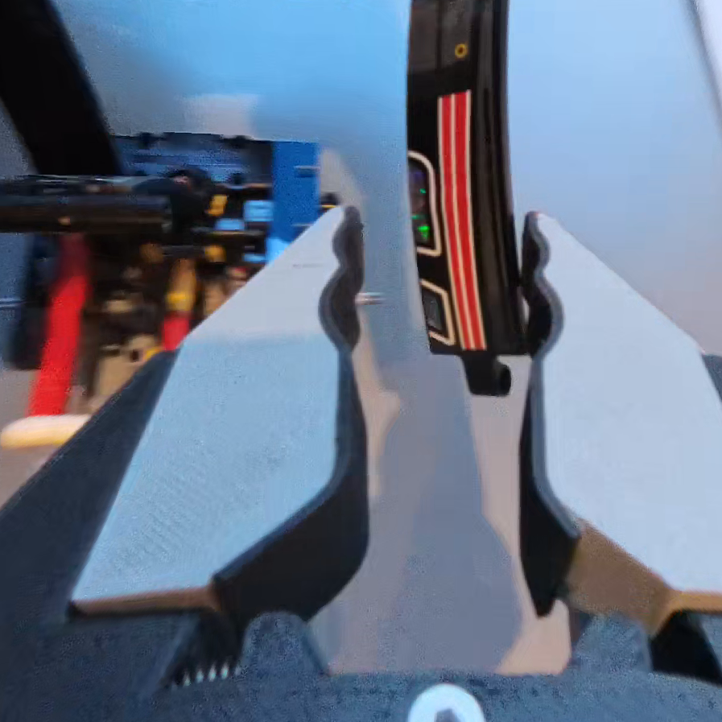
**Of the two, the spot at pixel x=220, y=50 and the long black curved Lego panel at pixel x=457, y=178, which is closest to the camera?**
The long black curved Lego panel at pixel x=457, y=178.

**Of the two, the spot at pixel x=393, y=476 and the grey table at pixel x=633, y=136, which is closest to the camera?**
The spot at pixel x=393, y=476.

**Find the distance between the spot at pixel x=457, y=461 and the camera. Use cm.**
25.1 centimetres.

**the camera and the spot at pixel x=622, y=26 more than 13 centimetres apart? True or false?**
True.

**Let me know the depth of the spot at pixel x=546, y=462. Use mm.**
77 millimetres.

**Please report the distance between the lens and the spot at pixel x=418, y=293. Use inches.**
10.7 inches.

